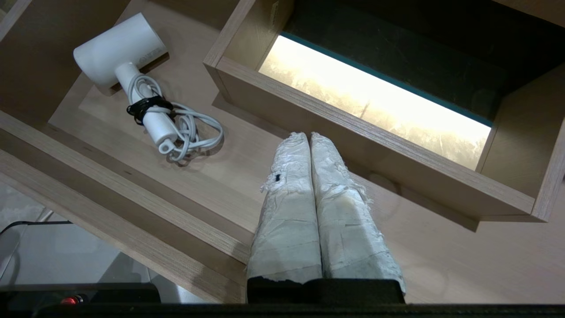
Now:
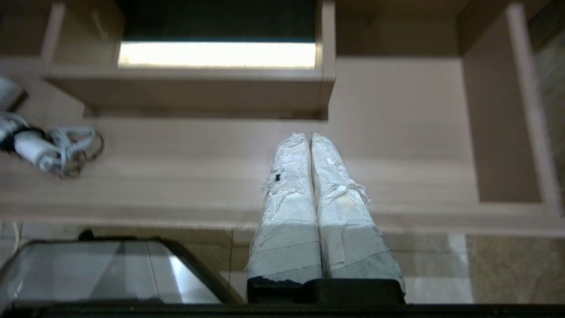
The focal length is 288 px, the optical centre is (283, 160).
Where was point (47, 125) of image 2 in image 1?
[176, 98]
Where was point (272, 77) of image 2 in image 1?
[460, 176]
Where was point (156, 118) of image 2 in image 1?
[285, 138]
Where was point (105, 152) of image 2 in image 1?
[220, 153]
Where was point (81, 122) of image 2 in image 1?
[209, 110]
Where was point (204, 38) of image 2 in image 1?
[365, 68]
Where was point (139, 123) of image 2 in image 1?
[266, 136]
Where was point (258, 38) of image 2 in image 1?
[425, 92]
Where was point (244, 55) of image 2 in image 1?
[402, 106]
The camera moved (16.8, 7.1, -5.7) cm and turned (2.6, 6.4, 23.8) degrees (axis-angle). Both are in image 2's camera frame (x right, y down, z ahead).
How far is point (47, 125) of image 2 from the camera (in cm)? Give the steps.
In image 1: (176, 98)
Lens distortion: small
Corrected for the turn = (176, 98) rotated by (-2.6, -6.4, -23.8) degrees = (125, 166)
Parallax in x = 125 − 47 = 78 px
Pixels from centre = 125 − 283 = -158 px
Depth = (focal length × move right − pixels from centre × move ahead) / parallax = (288 × 16.8 − (-158) × (-5.7)) / 78 = (4838.4 − 900.6) / 78 = 3937.8 / 78 = 50.5 cm
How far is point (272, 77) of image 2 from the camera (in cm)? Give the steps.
In image 1: (460, 176)
Lens distortion: small
Corrected for the turn = (460, 176) rotated by (-2.6, -6.4, -23.8) degrees = (414, 125)
Parallax in x = 414 − 272 = 142 px
Pixels from centre = 414 − 283 = 131 px
Depth = (focal length × move right − pixels from centre × move ahead) / parallax = (288 × 16.8 − 131 × (-5.7)) / 142 = (4838.4 − (-746.7)) / 142 = 5585.1 / 142 = 39.3 cm
